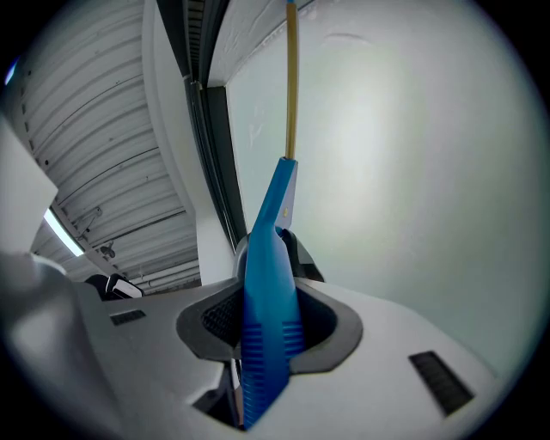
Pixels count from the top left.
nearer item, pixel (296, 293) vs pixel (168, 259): pixel (296, 293)
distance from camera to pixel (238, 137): 0.295 meters
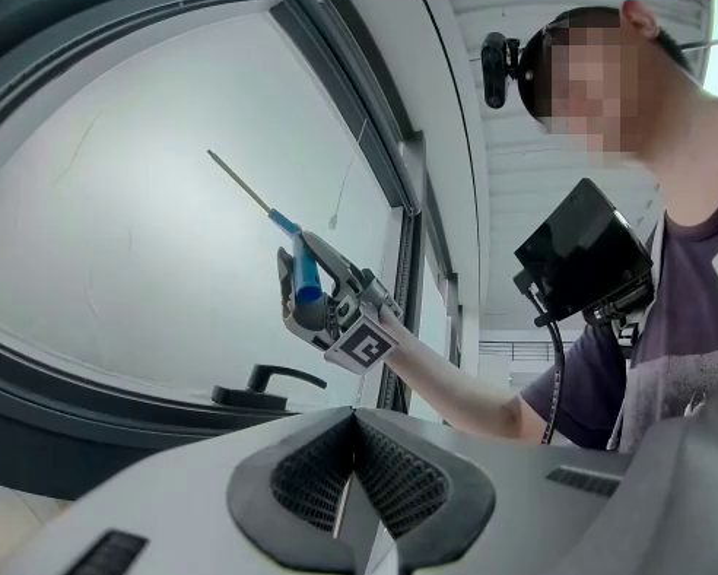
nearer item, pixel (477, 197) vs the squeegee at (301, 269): the squeegee at (301, 269)
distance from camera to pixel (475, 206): 1.624 meters
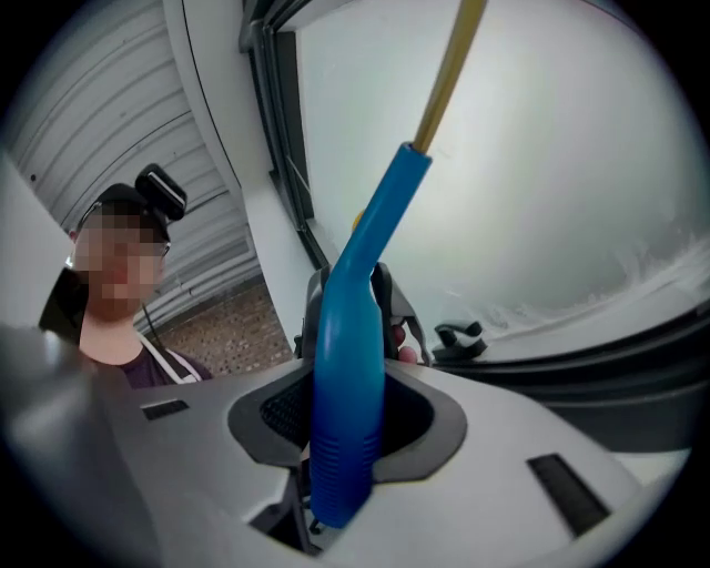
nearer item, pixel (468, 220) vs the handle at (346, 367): the handle at (346, 367)
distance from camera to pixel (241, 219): 1.559 meters
